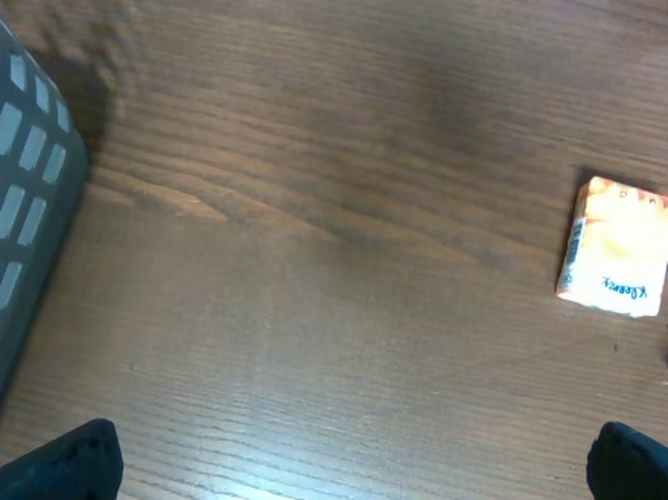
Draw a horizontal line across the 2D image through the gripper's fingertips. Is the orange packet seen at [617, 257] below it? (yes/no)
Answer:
No.
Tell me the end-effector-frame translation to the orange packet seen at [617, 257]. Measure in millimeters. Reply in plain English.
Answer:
Measured from the fingertips in the gripper's frame, the orange packet seen at [617, 257] lies 157 mm to the right, 47 mm down and 196 mm forward.
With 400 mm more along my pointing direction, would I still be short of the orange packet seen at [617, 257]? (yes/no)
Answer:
No
